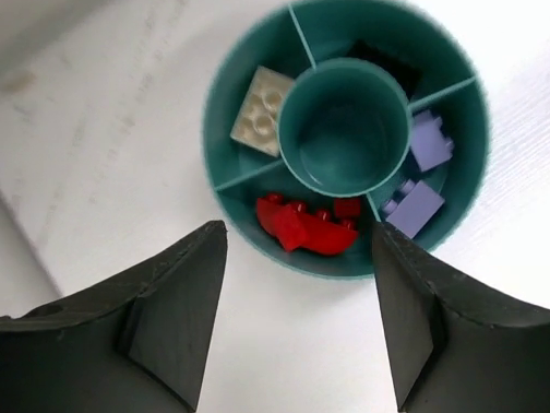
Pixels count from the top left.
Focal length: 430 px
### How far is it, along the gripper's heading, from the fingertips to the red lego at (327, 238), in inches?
2 inches

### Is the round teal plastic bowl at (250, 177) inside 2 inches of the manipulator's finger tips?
no

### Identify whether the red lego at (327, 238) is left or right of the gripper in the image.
right

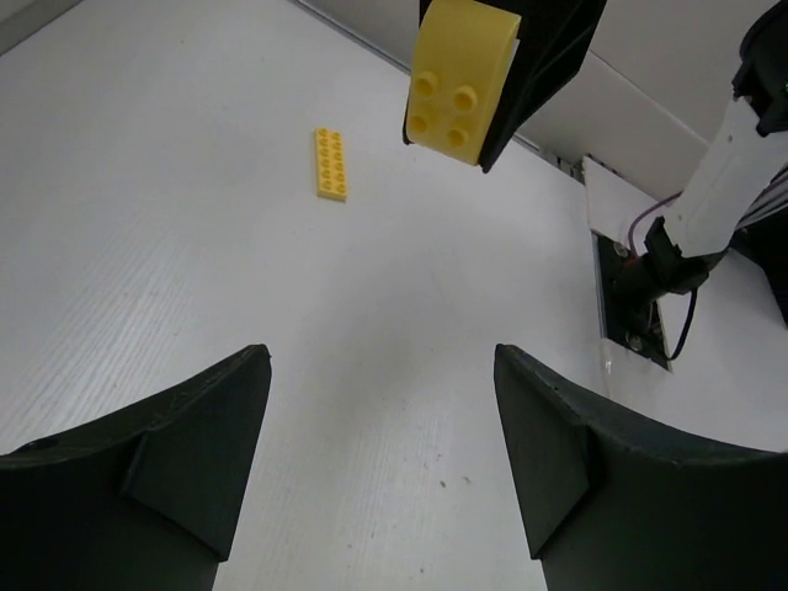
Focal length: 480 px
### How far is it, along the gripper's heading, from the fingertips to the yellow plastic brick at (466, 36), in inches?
4 inches

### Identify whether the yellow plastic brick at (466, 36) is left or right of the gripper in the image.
right

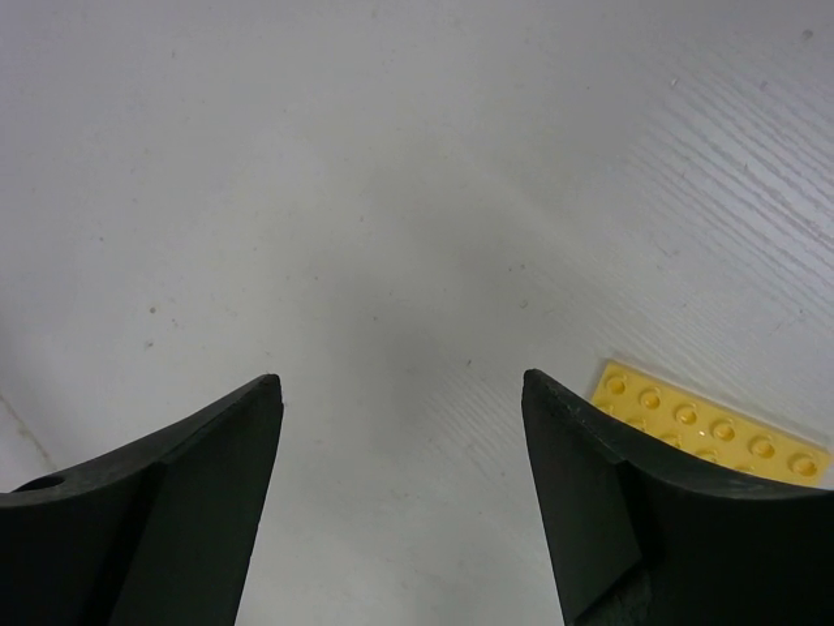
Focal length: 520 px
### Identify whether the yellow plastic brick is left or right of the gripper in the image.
right

